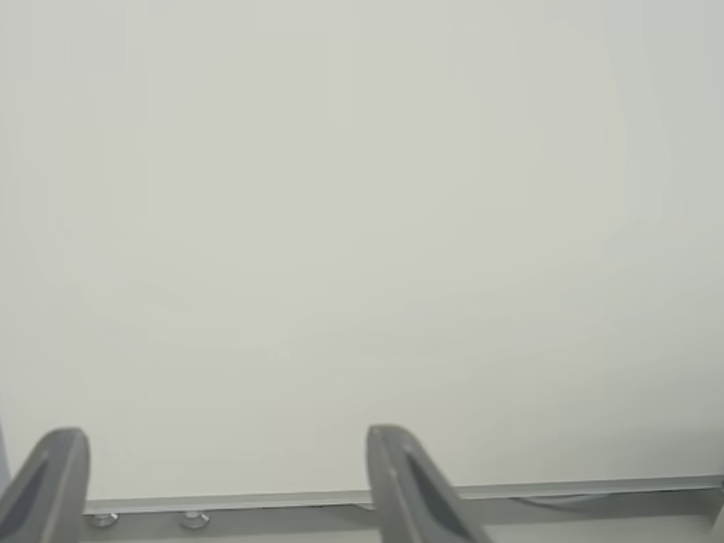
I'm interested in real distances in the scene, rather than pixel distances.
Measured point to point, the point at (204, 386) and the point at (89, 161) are 26.3 cm apart.
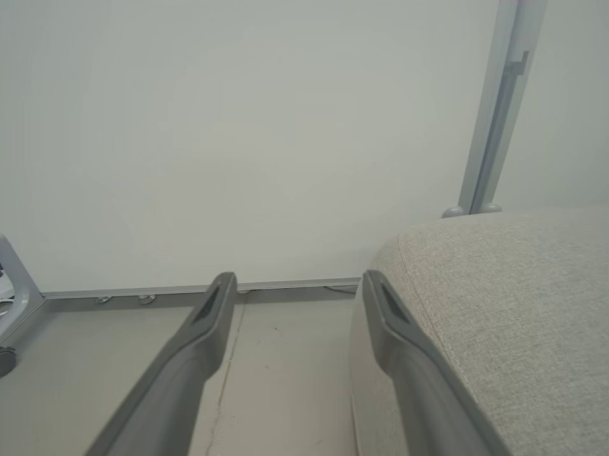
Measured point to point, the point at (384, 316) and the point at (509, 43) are 60.7 cm apart.
